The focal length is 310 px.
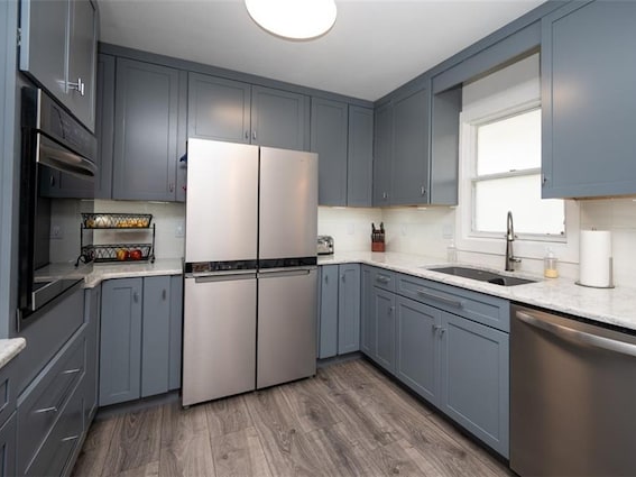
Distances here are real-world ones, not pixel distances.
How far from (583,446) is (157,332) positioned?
229 centimetres

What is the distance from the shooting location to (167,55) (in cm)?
237

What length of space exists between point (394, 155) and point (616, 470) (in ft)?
8.14

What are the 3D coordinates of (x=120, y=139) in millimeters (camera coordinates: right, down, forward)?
(-1423, -714, 2282)

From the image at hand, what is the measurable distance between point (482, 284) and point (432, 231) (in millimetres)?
1277

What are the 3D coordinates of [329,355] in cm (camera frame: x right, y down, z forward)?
(10, 101, 266)

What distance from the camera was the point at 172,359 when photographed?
2.12 m

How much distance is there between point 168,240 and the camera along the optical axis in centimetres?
265

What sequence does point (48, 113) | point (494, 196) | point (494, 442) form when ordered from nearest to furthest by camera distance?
point (48, 113), point (494, 442), point (494, 196)

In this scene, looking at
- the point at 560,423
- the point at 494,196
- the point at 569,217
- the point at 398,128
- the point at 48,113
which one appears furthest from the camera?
the point at 398,128

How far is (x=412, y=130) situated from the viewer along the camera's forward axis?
269 cm

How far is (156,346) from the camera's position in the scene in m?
2.08

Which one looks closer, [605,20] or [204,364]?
[605,20]

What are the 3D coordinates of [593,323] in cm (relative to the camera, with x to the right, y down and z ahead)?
(107, 33, 116)

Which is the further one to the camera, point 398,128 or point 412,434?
point 398,128

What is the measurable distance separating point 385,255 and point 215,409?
193cm

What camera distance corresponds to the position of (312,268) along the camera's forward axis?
242cm

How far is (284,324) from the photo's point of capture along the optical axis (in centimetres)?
233

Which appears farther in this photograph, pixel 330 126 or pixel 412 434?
pixel 330 126

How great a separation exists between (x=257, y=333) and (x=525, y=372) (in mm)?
1632

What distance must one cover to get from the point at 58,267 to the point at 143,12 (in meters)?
1.62

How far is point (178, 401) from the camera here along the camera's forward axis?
2173mm

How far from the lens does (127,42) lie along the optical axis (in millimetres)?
2211
